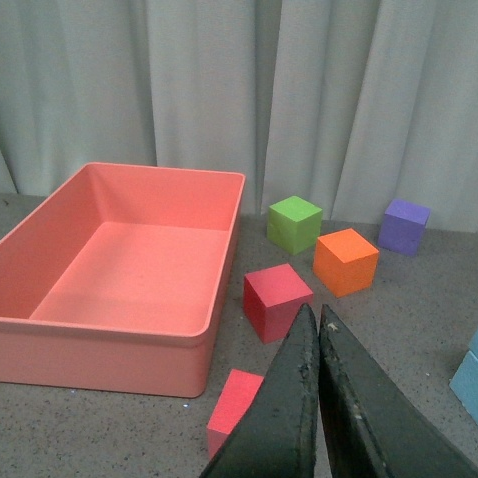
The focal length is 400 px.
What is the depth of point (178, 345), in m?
0.334
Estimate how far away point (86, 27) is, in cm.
54.8
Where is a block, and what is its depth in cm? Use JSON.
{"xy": [345, 260], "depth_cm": 50.3}
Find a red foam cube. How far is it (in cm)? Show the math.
Location: (240, 389)
Edge pixels: (209, 457), (247, 373)
Span in the image = √((247 − 209)² + (457 − 373)²) = 92 px
Physical span ≈ 7.3 cm
Distance from the camera = focal length × physical span / span in the image = 400 × 7.3 / 92 = 31.7 cm
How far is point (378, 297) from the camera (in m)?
0.538
